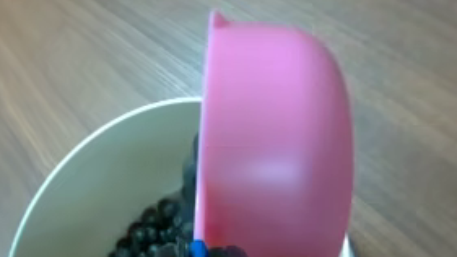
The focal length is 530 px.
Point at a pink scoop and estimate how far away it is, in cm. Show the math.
Location: (275, 153)
Edge pixels: (198, 152), (352, 163)
Span in pixels = sqrt((352 - 198)^2 + (163 - 152)^2) = 154 px
Physical span: about 3.7 cm
Depth = focal length * physical span / span in pixels = 530 * 3.7 / 154 = 12.7 cm
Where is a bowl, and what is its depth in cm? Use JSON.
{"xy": [119, 171], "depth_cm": 30.3}
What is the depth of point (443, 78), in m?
0.344
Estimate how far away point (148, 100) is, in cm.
42.7
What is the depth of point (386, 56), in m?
0.369
